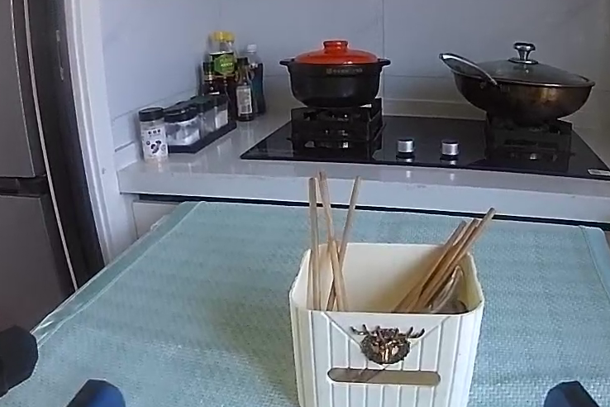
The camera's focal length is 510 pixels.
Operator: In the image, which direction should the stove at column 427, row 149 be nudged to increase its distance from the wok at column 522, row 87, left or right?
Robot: left
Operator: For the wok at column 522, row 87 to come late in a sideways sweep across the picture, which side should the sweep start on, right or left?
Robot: left
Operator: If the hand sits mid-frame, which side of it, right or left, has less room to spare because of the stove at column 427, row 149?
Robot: right
